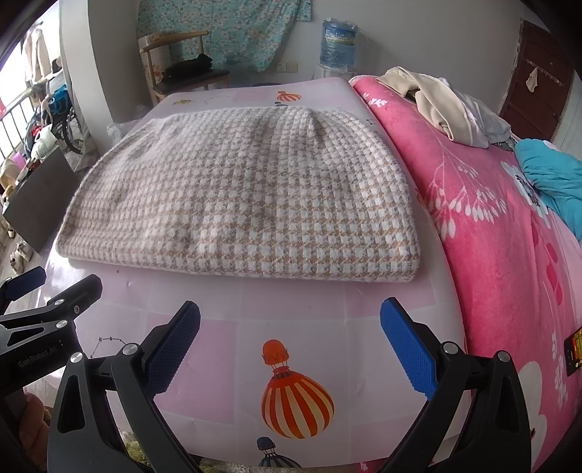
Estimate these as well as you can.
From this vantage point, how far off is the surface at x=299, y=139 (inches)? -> Roughly 11 inches
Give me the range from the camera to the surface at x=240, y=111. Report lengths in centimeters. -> Roughly 30 centimeters
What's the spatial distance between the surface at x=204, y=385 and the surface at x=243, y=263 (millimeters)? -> Roughly 117 millimeters
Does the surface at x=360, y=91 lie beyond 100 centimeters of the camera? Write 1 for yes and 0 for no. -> 0
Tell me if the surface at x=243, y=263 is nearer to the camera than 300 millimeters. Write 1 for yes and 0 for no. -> 1
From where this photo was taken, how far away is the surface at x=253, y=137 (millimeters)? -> Roughly 251 millimeters
